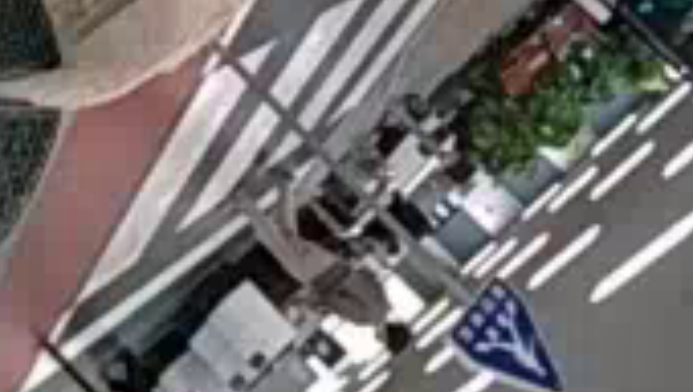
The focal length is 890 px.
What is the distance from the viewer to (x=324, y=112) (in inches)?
278.49

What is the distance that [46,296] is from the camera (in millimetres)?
5030

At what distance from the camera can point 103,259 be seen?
541.7cm

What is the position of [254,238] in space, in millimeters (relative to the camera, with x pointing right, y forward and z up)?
(-942, 9185, -414)

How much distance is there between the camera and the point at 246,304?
901.8 cm

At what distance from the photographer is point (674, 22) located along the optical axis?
6.45 m

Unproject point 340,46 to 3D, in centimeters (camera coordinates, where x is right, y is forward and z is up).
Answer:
(-4.3, 578.6, 99.3)

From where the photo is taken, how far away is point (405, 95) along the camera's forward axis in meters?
9.48

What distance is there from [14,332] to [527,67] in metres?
8.26

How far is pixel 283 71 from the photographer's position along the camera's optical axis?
5099 millimetres

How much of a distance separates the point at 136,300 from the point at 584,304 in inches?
149.93

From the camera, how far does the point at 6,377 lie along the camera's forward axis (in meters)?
5.76

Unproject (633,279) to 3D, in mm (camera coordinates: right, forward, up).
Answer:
(2278, 7108, -648)

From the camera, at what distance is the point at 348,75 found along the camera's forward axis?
6.65 meters
